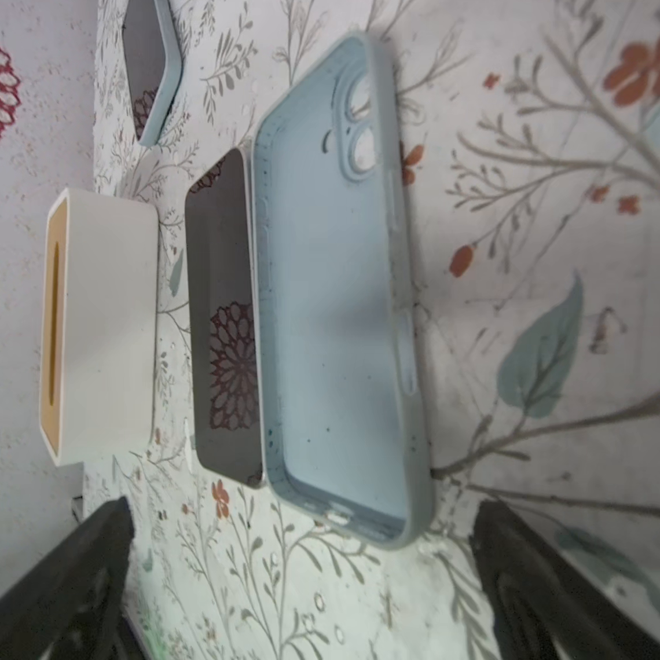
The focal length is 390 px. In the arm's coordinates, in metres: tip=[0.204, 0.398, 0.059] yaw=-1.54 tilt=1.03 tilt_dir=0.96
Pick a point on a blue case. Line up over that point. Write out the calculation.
Blue case: at (345, 446)
Where the gripper would land: (404, 492)
Gap right in the picture ≈ -0.025 m
Gap up in the picture ≈ 0.008 m
Picture right, in the arm's axes = (cos(yaw), sin(yaw)) = (cos(-1.54), sin(-1.54)) = (0.031, -1.000)
Picture up, in the arm's axes = (-sin(yaw), cos(yaw)) = (1.000, 0.031)
Move = gap right × picture right + gap up × picture up = -0.025 × (0.031, -1.000) + 0.008 × (1.000, 0.031) = (0.007, 0.025) m
Goal = tip + move = (0.204, 0.398) + (0.007, 0.025) = (0.211, 0.423) m
Length of the move = √(0.007² + 0.025²) = 0.026 m
Lined up to begin with (within 0.02 m)? 0.026 ≥ 0.02, so no
